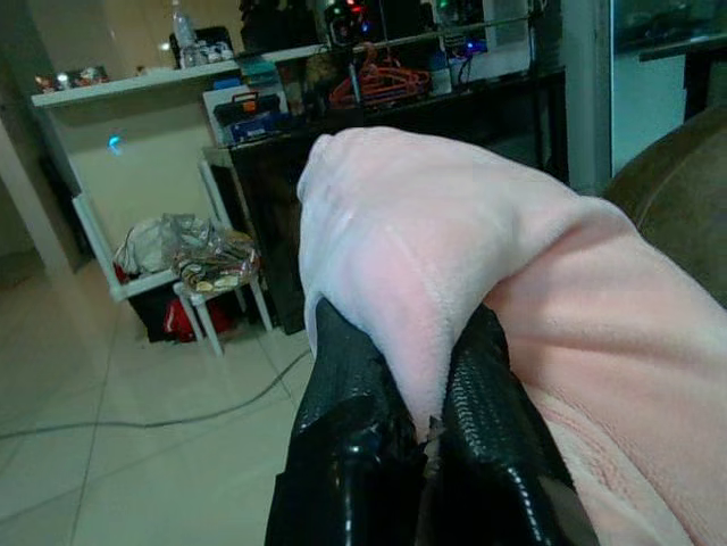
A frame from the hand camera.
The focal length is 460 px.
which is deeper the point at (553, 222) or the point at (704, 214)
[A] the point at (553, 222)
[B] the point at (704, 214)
B
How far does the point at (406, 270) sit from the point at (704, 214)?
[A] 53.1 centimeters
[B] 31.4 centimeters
A
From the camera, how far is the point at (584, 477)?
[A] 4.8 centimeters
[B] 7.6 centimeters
B
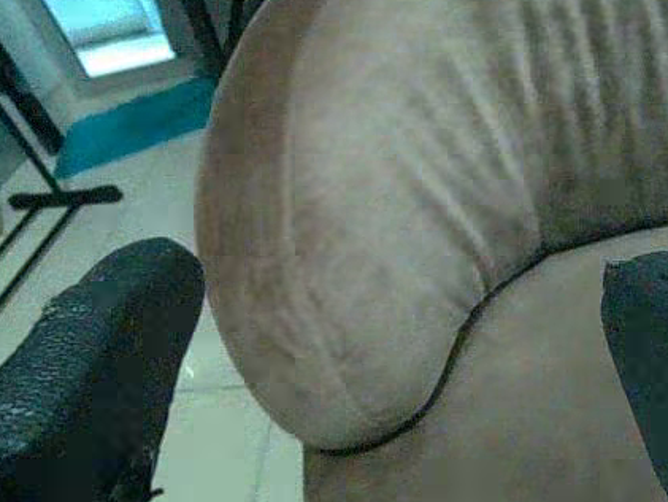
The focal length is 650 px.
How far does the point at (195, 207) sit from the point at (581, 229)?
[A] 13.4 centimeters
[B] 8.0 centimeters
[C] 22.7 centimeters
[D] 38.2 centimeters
D
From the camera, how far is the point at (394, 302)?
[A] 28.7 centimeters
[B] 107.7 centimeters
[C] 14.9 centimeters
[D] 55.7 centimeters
D
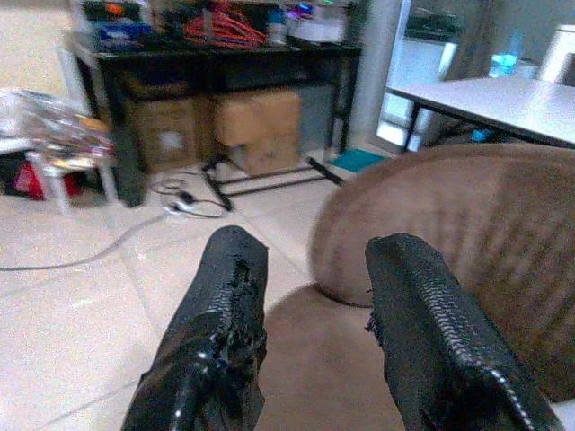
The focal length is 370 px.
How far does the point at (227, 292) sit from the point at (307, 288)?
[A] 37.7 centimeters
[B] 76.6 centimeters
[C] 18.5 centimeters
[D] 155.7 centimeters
B
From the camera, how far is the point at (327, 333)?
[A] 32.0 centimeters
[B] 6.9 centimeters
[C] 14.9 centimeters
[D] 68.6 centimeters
D
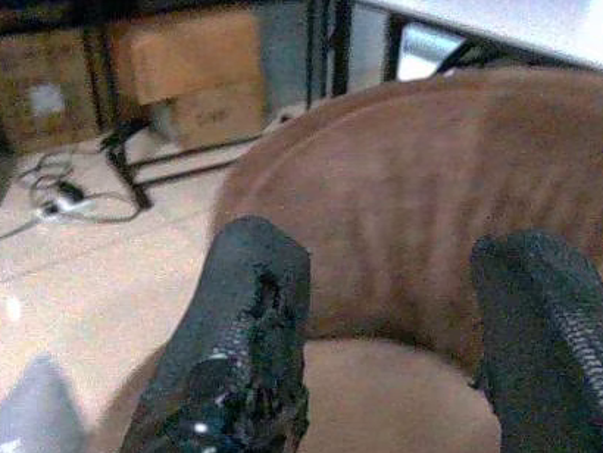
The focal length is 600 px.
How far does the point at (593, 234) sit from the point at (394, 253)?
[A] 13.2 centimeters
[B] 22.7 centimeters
B
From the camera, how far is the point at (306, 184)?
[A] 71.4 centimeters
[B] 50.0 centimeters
A
